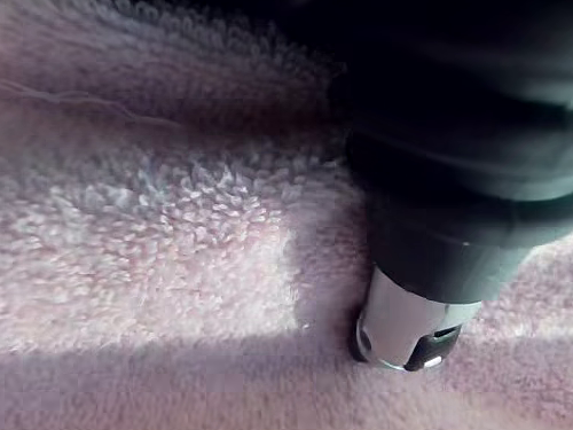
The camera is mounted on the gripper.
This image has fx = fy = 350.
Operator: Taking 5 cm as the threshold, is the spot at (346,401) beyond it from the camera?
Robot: Yes
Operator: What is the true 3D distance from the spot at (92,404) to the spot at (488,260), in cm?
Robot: 10 cm
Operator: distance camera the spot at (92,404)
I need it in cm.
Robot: 8 cm
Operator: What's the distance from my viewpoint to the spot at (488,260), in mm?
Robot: 77 mm
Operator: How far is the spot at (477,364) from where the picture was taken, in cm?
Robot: 9 cm
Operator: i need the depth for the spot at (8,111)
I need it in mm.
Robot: 92 mm
